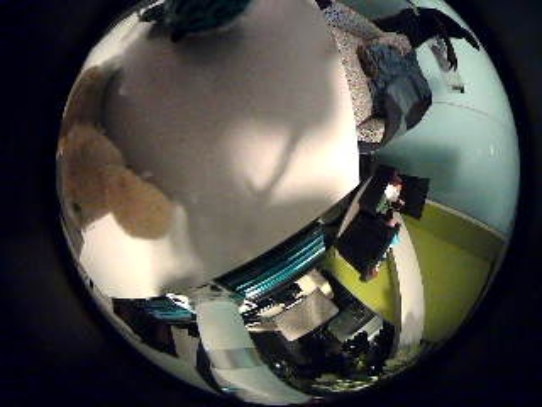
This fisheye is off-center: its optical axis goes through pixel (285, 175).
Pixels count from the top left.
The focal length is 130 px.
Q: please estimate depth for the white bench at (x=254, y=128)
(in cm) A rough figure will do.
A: About 11 cm from the camera.
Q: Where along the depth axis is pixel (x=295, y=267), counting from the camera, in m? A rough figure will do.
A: Maybe 0.26 m.
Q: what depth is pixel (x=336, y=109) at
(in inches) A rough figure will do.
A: Maybe 6 in.
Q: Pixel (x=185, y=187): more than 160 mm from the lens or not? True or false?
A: False.
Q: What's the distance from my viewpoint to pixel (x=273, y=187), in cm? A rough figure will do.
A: Estimated at 13 cm.
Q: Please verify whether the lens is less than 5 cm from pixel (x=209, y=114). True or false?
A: False.
